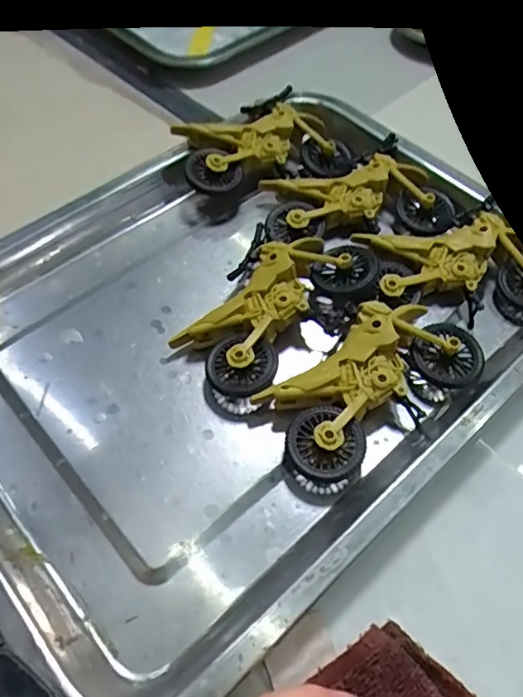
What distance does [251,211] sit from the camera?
14.84 inches

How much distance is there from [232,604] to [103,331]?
0.16 metres

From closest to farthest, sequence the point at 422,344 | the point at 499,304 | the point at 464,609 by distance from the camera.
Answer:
the point at 464,609 → the point at 422,344 → the point at 499,304

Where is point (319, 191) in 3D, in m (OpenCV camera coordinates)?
(0.037, -0.102, 0.358)

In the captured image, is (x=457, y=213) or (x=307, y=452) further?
(x=457, y=213)

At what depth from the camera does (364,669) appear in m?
0.21

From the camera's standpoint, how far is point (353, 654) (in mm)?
216

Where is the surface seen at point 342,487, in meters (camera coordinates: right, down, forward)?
(0.040, 0.069, 0.275)

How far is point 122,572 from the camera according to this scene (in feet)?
0.80

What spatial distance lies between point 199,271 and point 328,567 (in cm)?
19.0

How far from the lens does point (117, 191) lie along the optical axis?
355 mm

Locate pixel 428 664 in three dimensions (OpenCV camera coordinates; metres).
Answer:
(0.065, 0.124, 0.216)

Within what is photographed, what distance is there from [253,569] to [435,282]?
19.0 cm

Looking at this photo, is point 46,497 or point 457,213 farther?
point 457,213

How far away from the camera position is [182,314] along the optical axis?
0.33 meters

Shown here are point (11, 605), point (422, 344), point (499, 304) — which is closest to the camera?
point (11, 605)

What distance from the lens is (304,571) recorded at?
9.04 inches

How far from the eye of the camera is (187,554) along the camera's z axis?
248 mm

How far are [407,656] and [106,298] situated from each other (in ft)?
0.78

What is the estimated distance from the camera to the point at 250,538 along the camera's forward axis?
0.830 ft

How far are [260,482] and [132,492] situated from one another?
61mm

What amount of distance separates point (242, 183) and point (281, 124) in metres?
0.05
